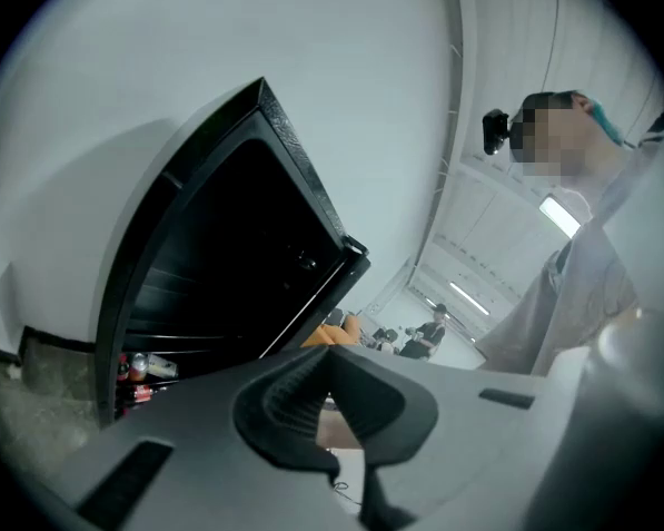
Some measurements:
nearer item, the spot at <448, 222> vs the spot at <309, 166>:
The spot at <309, 166>.
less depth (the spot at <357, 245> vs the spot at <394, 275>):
The spot at <357, 245>.
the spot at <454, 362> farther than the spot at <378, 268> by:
2.07 metres.
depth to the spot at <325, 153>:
0.61 metres.
